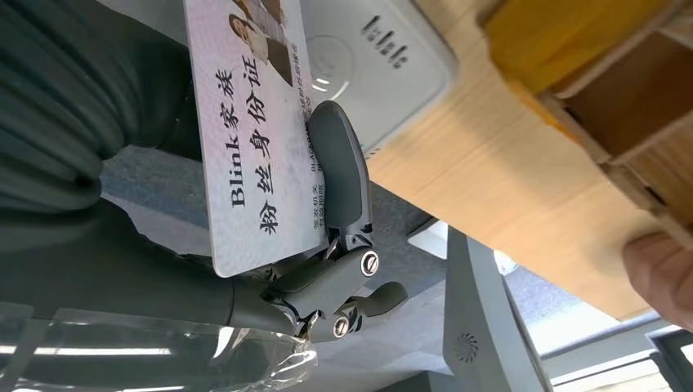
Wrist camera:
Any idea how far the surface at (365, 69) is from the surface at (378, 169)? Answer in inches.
Roughly 3.5in

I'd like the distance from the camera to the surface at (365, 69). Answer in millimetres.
Roughly 135mm

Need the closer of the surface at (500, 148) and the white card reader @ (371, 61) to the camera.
The white card reader @ (371, 61)

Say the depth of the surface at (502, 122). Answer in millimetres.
Roughly 195mm

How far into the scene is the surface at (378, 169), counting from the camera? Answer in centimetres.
Roughly 21.7cm

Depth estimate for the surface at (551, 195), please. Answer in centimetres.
Roughly 24.6cm

